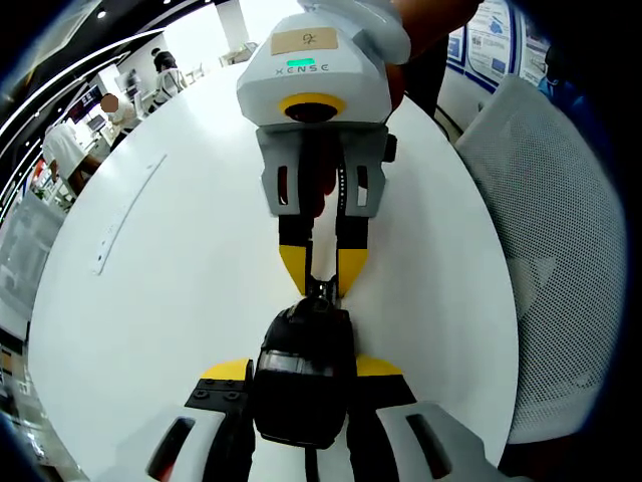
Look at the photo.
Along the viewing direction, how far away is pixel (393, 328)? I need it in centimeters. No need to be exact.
I'd say 15 cm.

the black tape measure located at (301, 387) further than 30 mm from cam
Yes

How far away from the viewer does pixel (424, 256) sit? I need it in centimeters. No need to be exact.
It's about 18 cm away.

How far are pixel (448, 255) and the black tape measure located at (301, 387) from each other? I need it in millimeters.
183 mm

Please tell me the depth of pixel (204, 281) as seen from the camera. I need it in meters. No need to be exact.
Roughly 0.20 m from the viewpoint.

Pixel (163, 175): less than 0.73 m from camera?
Yes

